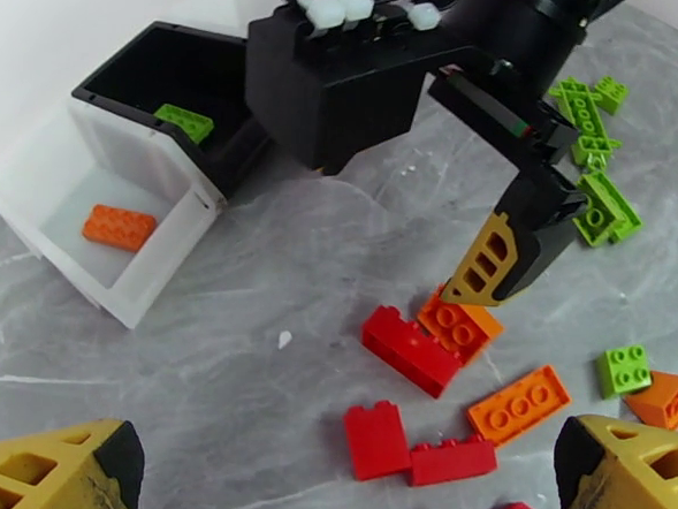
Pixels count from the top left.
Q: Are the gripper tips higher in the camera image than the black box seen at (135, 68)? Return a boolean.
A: false
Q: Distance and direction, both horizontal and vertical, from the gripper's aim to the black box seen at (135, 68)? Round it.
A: 0.21 metres left, 0.02 metres up
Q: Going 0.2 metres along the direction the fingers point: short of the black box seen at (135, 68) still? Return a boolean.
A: true
